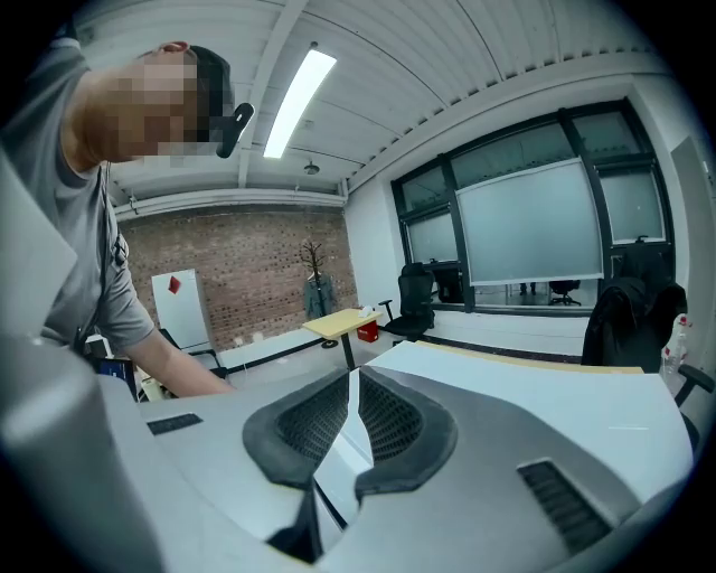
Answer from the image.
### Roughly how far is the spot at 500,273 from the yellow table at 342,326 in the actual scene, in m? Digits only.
2.03

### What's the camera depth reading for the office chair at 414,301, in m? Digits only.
2.21

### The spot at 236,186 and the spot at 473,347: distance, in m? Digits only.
4.22

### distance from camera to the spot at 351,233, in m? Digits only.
3.38

